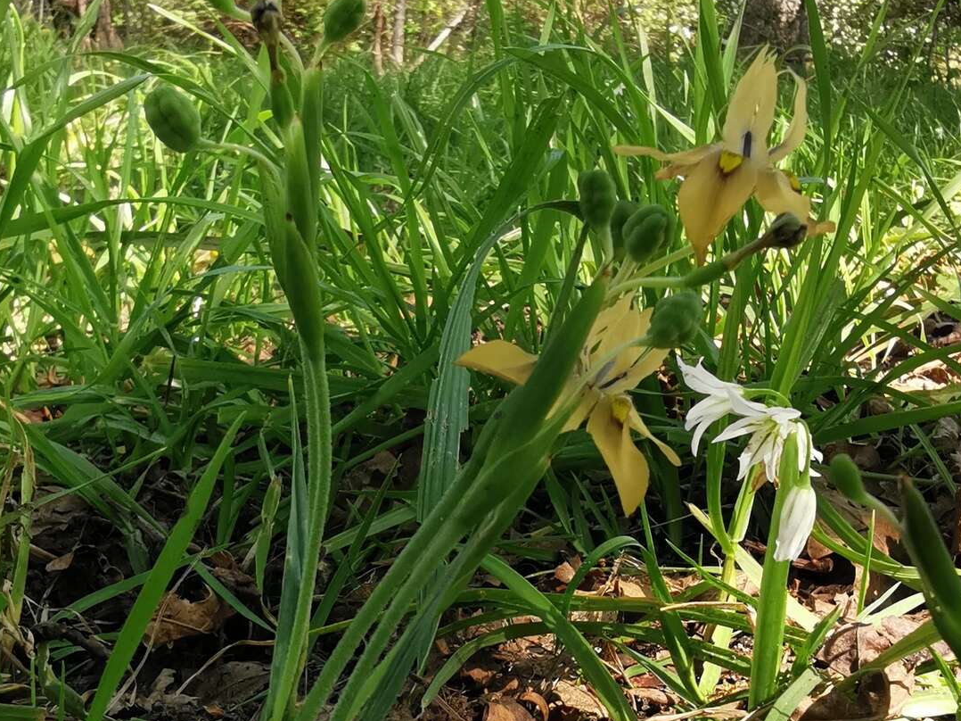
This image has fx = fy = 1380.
Operator: From the camera's point of view, which is nearer: the seed pod located at x=949, y=598 or the buff yellow flower located at x=597, y=393?
A. the buff yellow flower
B. the seed pod
Robot: B
Operator: What's the distance to the yellow flower petal located at x=619, y=451 from the camera position?
A. 12.0 inches
B. 18.5 inches
Robot: A
Operator: What's the range from the camera to point x=538, y=714?
A. 19.8 inches
B. 12.3 inches
Robot: A
Operator: So how far is the buff yellow flower located at x=597, y=393 from point x=538, y=714?
A. 8.8 inches
B. 4.9 inches
C. 15.8 inches
D. 2.7 inches
Robot: A
Operator: Could you tell me how far apart the seed pod located at x=949, y=598 and the yellow flower petal located at x=619, y=451 really are?
A. 3.1 inches
B. 4.8 inches
C. 7.4 inches
Robot: A
Operator: How far is point x=862, y=624 from me, looking through this camera?
A. 10.6 inches
B. 36.9 inches
C. 19.8 inches
D. 5.7 inches
Robot: C
Operator: Give me the range from the camera to point x=924, y=696.
A. 8.5 inches
B. 18.4 inches
Robot: B
Operator: Give an estimate of the distance between point x=862, y=624 and point x=924, y=696.
A. 1.7 inches
B. 0.8 inches
Robot: A
